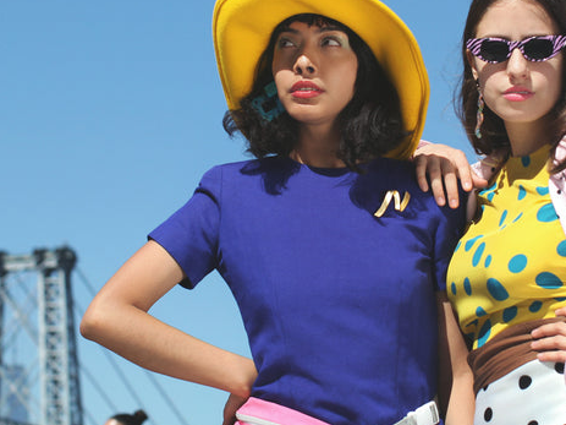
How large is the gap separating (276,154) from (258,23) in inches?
8.9

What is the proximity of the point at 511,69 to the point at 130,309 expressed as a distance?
70 centimetres

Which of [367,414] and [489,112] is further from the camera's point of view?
[489,112]

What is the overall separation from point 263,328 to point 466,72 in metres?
0.59

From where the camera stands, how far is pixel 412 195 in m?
1.88

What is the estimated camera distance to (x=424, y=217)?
186 centimetres

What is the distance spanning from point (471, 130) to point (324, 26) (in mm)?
346

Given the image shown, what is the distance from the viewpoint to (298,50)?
194 cm

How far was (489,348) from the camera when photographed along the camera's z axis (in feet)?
5.78

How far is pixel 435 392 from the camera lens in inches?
72.1

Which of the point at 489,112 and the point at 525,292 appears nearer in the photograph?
the point at 525,292

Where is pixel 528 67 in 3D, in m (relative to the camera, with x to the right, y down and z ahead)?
(0.39, -0.23, 1.83)

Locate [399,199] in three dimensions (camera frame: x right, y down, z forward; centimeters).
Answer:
(19, -2, 186)

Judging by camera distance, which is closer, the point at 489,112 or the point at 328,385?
the point at 328,385

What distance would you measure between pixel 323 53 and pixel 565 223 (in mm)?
486

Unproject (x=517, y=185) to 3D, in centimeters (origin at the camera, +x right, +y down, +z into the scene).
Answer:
(38, -4, 188)

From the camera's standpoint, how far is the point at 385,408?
5.64 feet

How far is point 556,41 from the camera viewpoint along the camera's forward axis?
1.83 meters

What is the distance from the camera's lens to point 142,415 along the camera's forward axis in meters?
5.49

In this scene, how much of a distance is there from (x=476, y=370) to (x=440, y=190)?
0.95 feet

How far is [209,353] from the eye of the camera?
1782 millimetres
